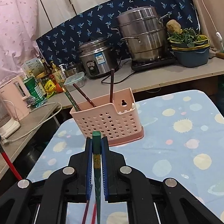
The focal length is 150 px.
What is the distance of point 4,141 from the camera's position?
0.527 meters

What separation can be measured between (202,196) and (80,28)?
1.301 m

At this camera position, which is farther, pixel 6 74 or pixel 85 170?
pixel 6 74

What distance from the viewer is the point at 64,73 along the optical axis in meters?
1.188

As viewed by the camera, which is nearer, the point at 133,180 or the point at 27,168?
the point at 133,180

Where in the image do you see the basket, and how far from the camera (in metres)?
[108,122], 0.413 metres

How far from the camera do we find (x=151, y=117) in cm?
50.8

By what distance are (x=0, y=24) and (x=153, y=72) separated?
123.4cm

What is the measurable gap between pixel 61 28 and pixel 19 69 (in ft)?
1.715

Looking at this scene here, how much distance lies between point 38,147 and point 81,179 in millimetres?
817

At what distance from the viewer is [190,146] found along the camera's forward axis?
33.6 cm

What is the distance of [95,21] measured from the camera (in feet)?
3.338

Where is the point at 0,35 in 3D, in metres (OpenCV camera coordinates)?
(-0.881, -0.619, 0.790)

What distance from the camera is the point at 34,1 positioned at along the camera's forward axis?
96.8 cm

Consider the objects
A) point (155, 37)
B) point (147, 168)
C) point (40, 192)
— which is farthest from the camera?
point (155, 37)

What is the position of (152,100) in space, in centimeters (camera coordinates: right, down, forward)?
(17.2, -4.6, 60.0)

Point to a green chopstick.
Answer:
(96,178)

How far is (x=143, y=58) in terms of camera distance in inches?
32.00

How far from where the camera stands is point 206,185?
23.2 centimetres
